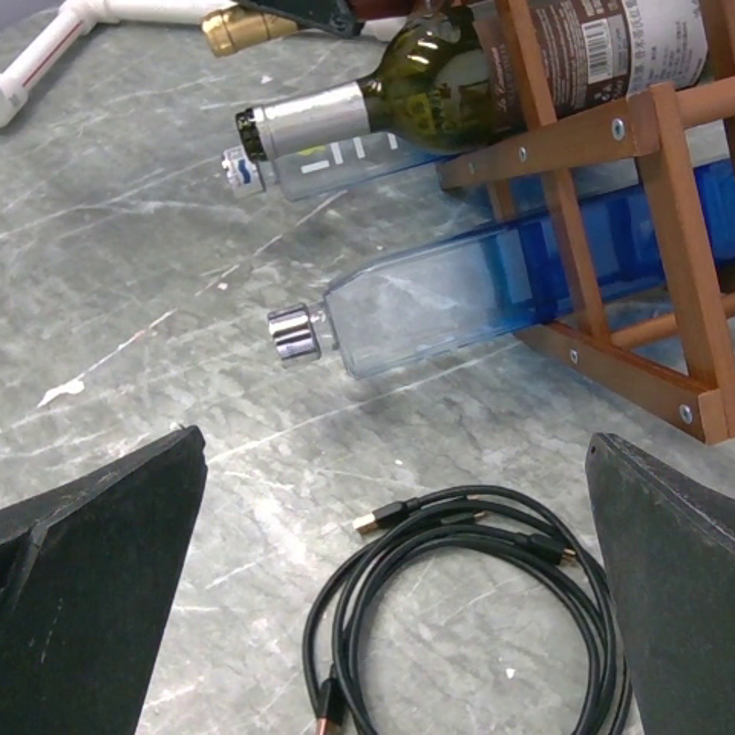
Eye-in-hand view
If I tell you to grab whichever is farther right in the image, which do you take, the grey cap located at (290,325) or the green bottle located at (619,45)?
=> the green bottle
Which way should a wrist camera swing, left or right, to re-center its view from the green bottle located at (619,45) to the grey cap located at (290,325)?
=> left
